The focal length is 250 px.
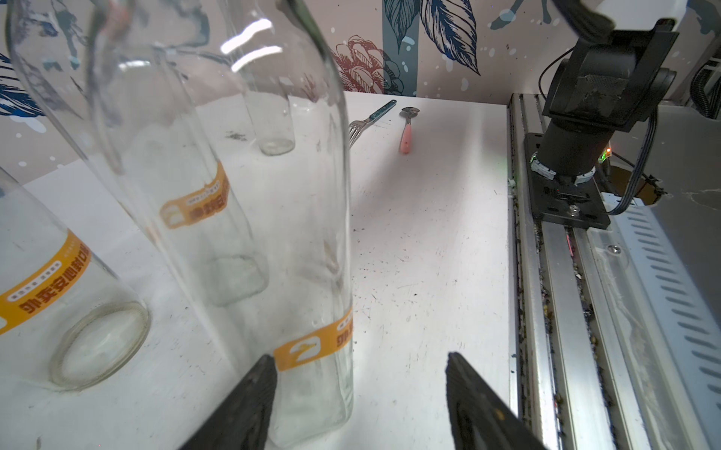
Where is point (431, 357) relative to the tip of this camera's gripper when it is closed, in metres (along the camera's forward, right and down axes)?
(0.100, 0.056, 0.049)

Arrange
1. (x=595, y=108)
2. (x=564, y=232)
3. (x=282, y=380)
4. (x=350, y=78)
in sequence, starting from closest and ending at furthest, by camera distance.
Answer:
(x=282, y=380) < (x=595, y=108) < (x=564, y=232) < (x=350, y=78)

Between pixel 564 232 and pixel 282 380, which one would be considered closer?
pixel 282 380

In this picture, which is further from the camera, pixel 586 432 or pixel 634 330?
pixel 634 330

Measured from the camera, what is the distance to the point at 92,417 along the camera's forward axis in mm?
178

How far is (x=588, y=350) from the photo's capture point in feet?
0.637

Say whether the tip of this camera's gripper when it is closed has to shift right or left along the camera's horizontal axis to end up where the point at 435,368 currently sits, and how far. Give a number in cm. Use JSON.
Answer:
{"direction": "right", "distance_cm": 5.7}

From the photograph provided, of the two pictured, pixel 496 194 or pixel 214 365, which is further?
pixel 496 194

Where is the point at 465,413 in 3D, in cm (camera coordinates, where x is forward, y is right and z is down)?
(7.9, 3.3, 5.7)

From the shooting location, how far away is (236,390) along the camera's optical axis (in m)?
0.074

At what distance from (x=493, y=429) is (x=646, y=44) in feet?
1.074

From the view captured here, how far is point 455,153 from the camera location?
1.335 feet

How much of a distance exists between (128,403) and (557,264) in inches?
14.90

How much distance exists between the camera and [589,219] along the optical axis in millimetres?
275

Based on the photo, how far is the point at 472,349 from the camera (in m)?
0.199

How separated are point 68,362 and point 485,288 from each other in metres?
0.359

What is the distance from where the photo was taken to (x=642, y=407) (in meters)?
0.167

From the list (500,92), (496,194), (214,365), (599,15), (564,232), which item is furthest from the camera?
(500,92)

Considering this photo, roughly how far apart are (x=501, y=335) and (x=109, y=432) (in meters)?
0.291

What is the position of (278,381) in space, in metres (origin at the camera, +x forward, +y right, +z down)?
(0.150, -0.048, 0.090)

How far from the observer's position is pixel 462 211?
0.311m

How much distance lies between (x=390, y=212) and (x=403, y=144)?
0.149 metres

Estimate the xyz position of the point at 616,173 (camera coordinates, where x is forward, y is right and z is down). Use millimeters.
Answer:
(344, 350, -60)

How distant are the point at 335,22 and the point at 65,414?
0.738 meters

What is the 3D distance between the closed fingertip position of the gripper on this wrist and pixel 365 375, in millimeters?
109

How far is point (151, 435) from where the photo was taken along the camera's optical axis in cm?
16.9

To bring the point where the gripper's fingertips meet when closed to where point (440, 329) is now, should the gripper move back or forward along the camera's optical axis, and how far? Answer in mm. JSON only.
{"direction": "forward", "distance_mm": 115}
